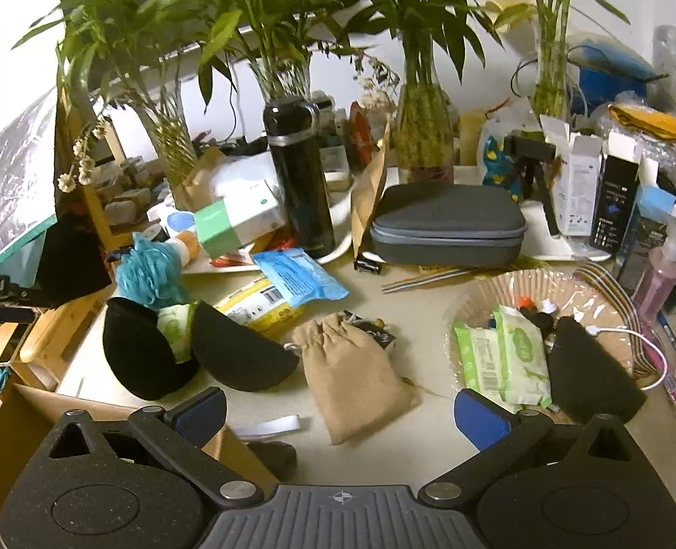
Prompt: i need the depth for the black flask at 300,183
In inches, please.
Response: 18.1

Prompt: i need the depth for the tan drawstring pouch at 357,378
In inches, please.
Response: 13.1

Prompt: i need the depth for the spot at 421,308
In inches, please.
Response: 17.0

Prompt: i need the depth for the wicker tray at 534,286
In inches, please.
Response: 15.5

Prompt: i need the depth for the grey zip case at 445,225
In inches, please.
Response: 16.5

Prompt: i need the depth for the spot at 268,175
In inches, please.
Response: 23.4

